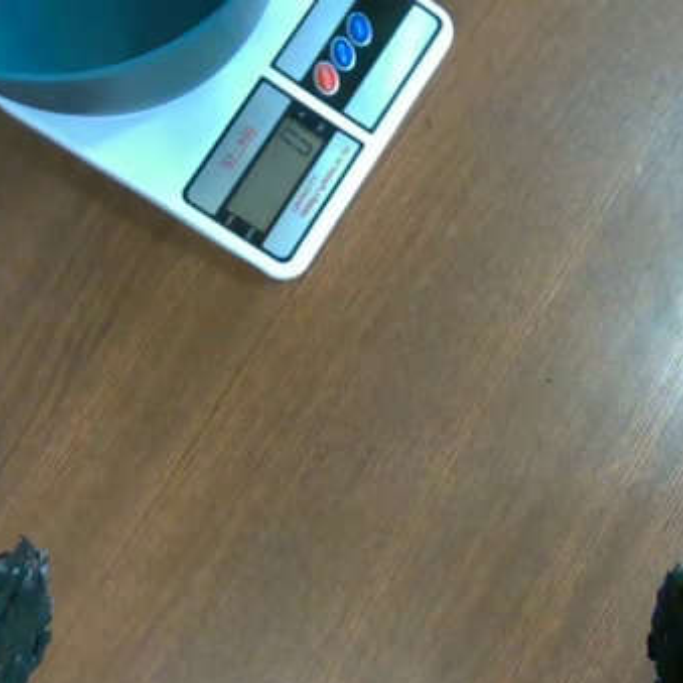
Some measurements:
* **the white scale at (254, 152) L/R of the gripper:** left
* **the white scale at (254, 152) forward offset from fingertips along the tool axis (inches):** 9.3
